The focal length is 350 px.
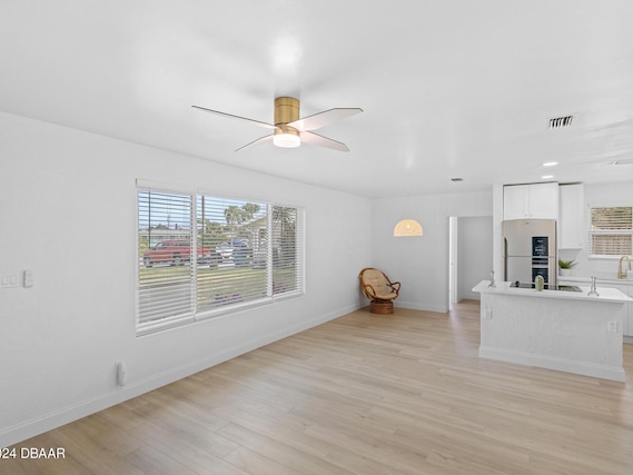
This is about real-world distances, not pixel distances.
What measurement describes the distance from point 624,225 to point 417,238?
3539 mm

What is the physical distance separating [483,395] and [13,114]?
15.9 feet

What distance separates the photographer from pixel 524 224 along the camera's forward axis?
18.6 ft

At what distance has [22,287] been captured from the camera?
2.87 metres

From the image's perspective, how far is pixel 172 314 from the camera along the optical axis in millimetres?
4021

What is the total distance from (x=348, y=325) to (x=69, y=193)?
465cm

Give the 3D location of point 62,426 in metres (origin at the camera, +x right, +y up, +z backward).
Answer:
(-2.15, -1.61, -3.05)

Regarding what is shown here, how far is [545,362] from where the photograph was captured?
420cm

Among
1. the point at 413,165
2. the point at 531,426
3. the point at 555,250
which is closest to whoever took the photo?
the point at 531,426

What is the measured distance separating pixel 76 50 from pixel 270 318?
163 inches

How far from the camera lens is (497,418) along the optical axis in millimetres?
3020

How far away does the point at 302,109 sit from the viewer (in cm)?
255

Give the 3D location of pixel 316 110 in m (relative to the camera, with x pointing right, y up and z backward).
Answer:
(0.00, 0.94, -2.57)

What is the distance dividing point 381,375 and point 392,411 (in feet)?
2.76

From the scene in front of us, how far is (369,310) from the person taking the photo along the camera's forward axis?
7436 mm

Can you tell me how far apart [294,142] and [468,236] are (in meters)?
7.69

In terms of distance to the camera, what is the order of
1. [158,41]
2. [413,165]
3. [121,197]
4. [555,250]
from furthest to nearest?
[555,250] → [413,165] → [121,197] → [158,41]

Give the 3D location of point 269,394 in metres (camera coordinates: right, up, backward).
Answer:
(-0.48, -1.61, -3.59)

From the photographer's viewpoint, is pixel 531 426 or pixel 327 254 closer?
pixel 531 426

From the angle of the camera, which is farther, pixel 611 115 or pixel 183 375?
pixel 183 375

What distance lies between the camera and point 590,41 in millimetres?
1596

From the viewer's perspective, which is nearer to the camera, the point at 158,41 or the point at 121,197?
the point at 158,41

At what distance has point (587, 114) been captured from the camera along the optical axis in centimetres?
252
